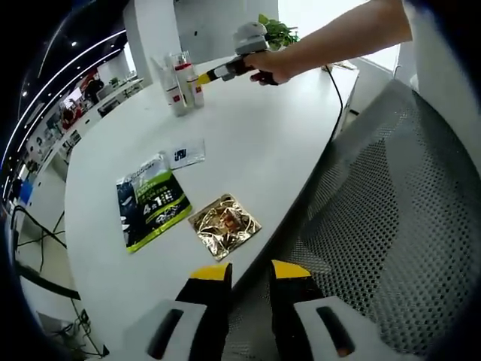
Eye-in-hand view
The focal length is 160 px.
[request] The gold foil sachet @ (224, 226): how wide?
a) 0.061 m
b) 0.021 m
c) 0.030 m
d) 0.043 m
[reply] a
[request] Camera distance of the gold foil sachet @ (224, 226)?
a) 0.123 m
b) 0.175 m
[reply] b
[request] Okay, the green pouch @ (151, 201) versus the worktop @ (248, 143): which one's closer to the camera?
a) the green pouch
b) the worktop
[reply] a
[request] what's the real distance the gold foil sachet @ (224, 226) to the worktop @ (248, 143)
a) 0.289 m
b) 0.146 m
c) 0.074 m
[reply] b
